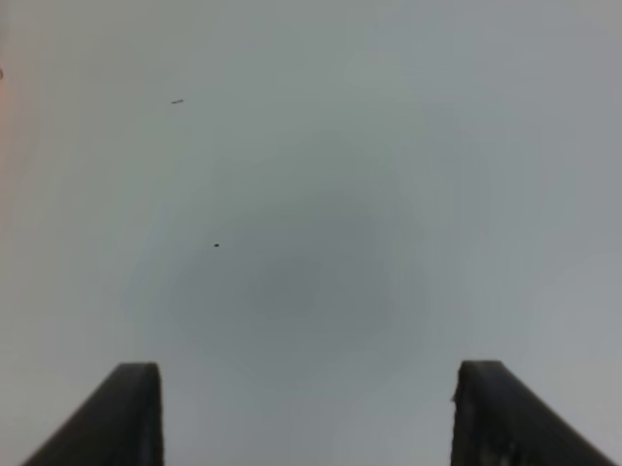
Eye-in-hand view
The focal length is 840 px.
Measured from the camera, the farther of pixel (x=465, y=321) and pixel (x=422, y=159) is pixel (x=422, y=159).
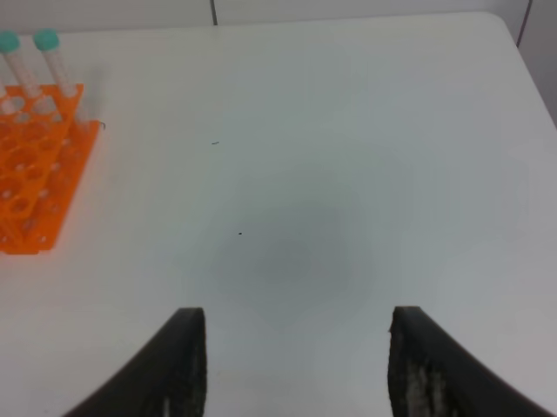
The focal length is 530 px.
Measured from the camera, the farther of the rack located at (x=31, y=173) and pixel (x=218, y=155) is pixel (x=218, y=155).
